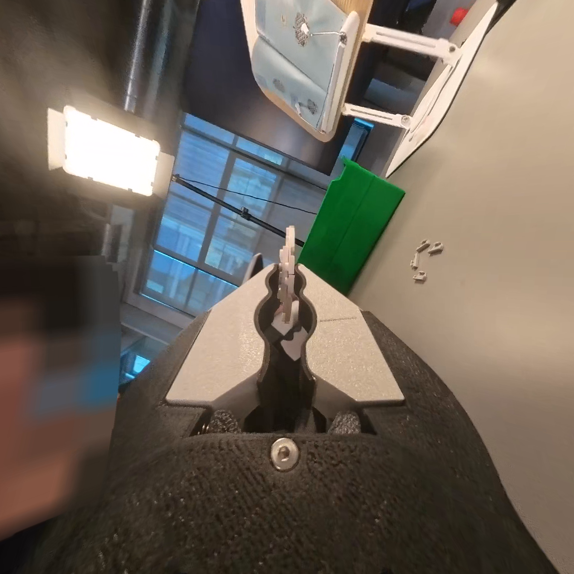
Check whether the distance from the camera to pixel <252, 201> exceeds 100 centimeters.
a) Yes
b) No
a
Depth check: is pixel <49, 150> in front of pixel <183, 37> from the camera's point of view?
a) No
b) Yes
b
Pixel <58, 68> vs pixel <71, 93>: is the first one nearer the camera?
a) No
b) Yes
a
distance pixel <364, 466> and pixel <252, 201>
a) 310 centimeters
b) 142 centimeters
c) 681 centimeters
a
